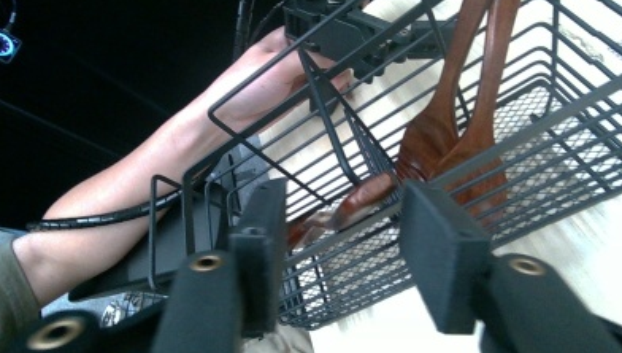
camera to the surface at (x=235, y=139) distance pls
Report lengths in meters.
around 0.182 meters
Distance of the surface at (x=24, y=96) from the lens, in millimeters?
around 918 millimeters
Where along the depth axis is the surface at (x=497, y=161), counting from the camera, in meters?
around 0.168 meters
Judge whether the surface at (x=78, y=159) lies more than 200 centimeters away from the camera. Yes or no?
no
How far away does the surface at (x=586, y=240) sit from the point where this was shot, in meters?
around 0.189 meters
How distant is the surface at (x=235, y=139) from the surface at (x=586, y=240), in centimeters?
around 20.0 centimeters
